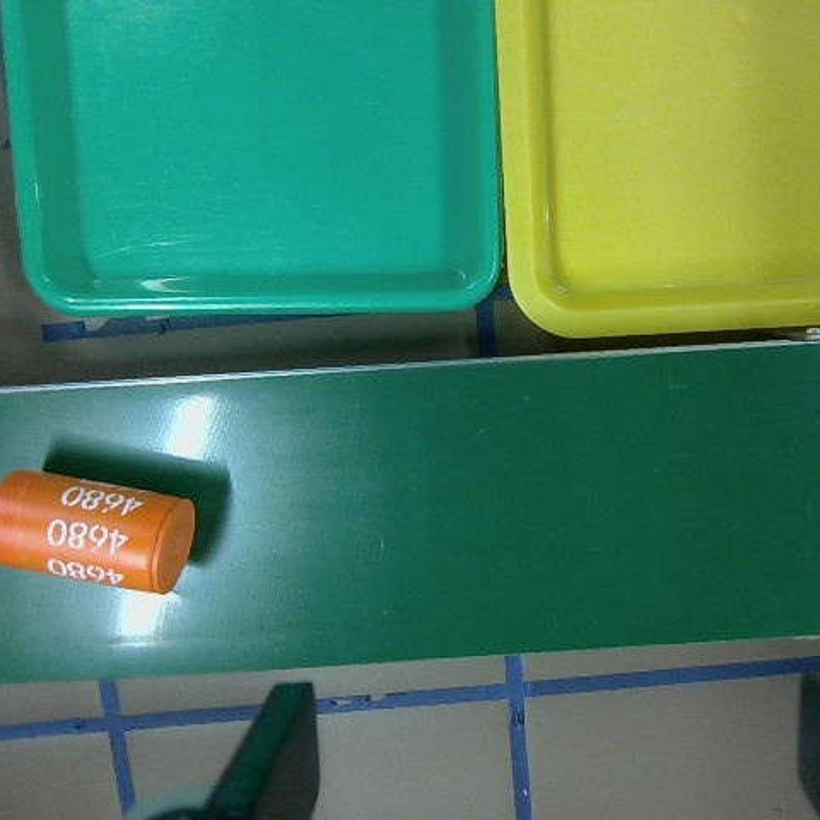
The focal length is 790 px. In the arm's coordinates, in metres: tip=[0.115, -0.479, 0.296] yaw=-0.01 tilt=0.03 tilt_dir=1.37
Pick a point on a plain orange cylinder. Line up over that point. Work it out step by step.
Plain orange cylinder: at (55, 525)
Going straight down, the gripper lands at: (517, 487)
Gap right in the image ≈ -0.217 m
Gap up in the image ≈ -0.008 m
Image right, in the arm's axes = (cos(yaw), sin(yaw)) = (cos(-0.01), sin(-0.01)) = (1.000, -0.010)
Image up, in the arm's axes = (-sin(yaw), cos(yaw)) = (0.010, 1.000)
Move = gap right * image right + gap up * image up = -0.217 * (1.000, -0.010) + (-0.008) * (0.010, 1.000) = (-0.217, -0.006) m
New position = tip + move = (0.115, -0.479) + (-0.217, -0.006) = (-0.102, -0.485) m
Length of the move = sqrt((-0.217)^2 + (-0.006)^2) = 0.217 m
Lined up before moving (within 0.02 m)? 0.217 >= 0.02, so no
